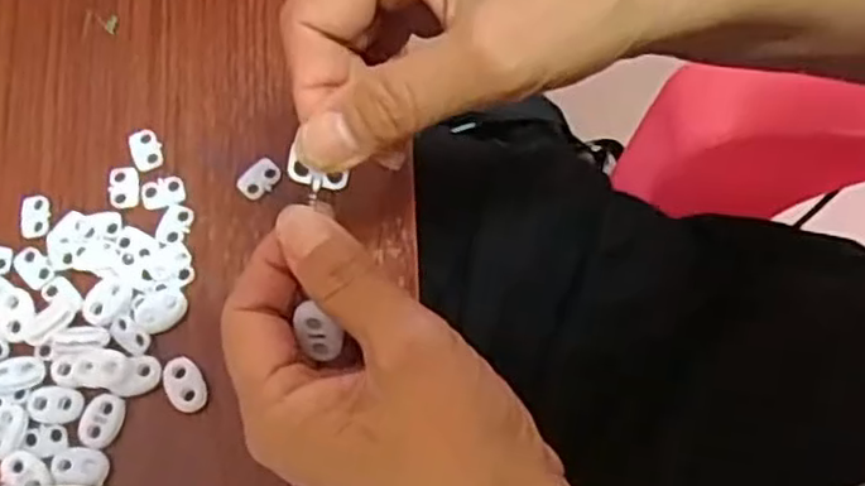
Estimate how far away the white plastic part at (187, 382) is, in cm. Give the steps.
Endpoints: (184, 356), (184, 414)
True size ≈ 2.4 cm
Apparent size = 414 − 356 = 58 px
Focal length ≈ 830 px
Depth = focal length × true size ÷ apparent size = 830 × 2.4 ÷ 58 = 34.3 cm
